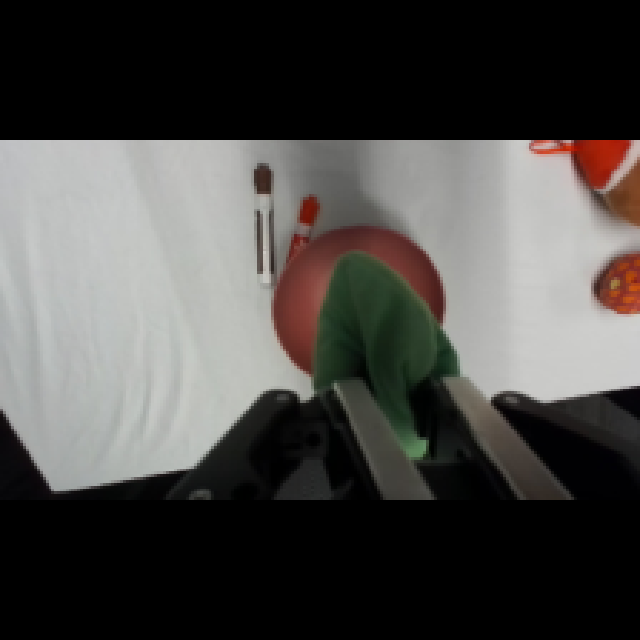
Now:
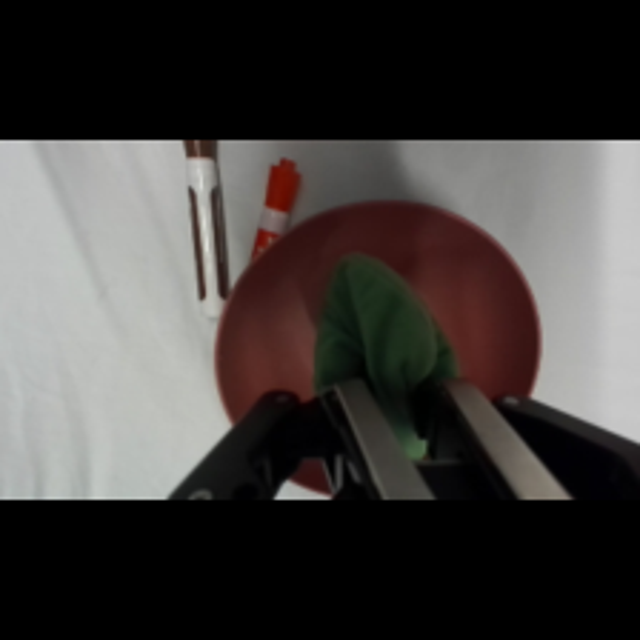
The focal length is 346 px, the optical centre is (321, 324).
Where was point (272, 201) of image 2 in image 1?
[303, 218]
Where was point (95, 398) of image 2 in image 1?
[189, 334]
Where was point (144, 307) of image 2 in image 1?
[223, 278]
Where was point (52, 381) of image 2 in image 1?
[164, 322]
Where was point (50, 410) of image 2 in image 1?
[160, 340]
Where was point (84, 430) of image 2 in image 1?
[180, 354]
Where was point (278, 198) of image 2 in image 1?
[306, 217]
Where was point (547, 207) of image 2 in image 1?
[461, 225]
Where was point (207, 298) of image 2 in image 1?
[263, 273]
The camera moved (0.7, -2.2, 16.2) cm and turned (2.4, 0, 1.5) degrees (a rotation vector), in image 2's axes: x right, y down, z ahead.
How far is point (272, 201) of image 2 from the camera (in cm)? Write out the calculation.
In image 1: (303, 218)
Lens distortion: small
Without the rotation = (303, 218) rotated by (-2.4, 0, -1.5) degrees = (301, 234)
Parallax in y = 234 - 201 = 33 px
Pixels from centre = 234 - 324 = -90 px
Depth = (focal length * move down - pixels from centre * move ahead) / parallax = (346 * (-2.2) - (-90) * 16.2) / 33 = (-761.2 - (-1458)) / 33 = 696.8 / 33 = 21.1 cm
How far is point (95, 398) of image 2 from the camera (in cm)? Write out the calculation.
In image 1: (189, 334)
Lens distortion: small
Without the rotation = (189, 334) rotated by (-2.4, 0, -1.5) degrees = (189, 352)
Parallax in x = 189 - 95 = 94 px
Pixels from centre = 189 - 321 = -132 px
Depth = (focal length * move right - pixels from centre * move ahead) / parallax = (346 * 0.7 - (-132) * 16.2) / 94 = (242.2 - (-2138.4)) / 94 = 2380.6 / 94 = 25.3 cm
